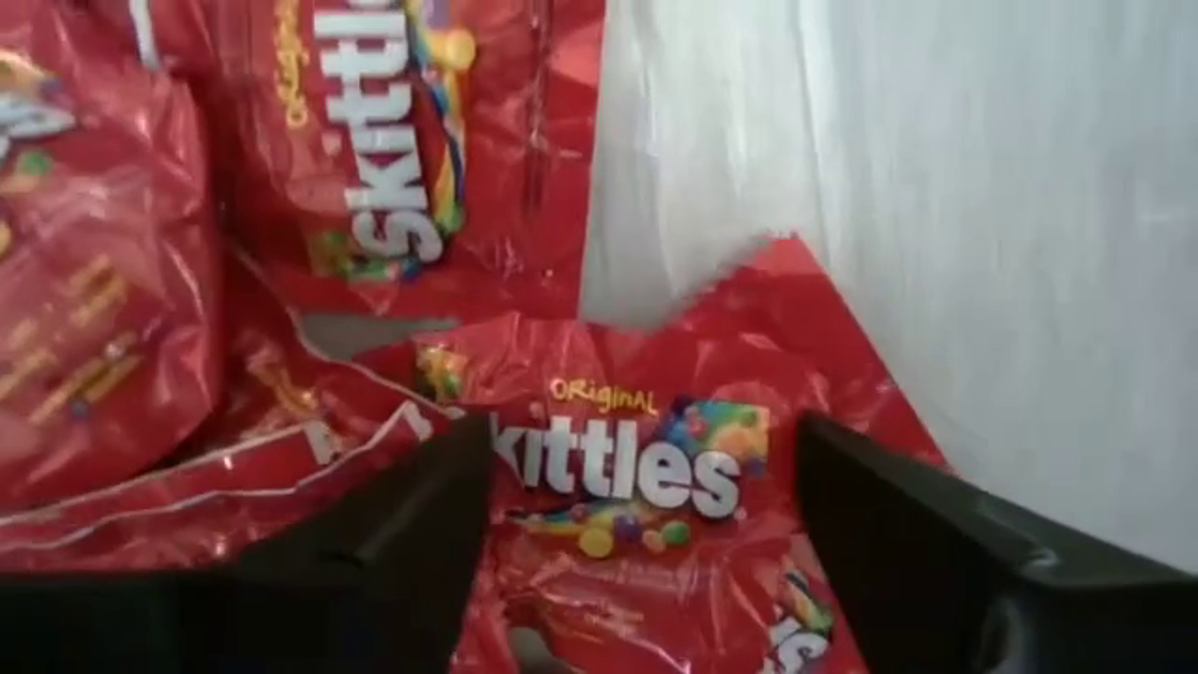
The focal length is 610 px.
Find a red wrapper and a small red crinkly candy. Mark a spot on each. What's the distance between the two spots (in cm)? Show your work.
Red wrapper: at (405, 111), depth ≈ 9.7 cm
Small red crinkly candy: at (109, 249), depth ≈ 9.2 cm
Difference in the image plane ≈ 4.9 cm
Depth difference = 9.7 − 9.2 = 0.5 cm
Distance = √(difference in the image plane² + depth difference²) = √(4.9² + 0.5²) = 4.9 cm
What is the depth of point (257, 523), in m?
0.10
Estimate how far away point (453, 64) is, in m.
0.10
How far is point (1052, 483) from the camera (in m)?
0.13
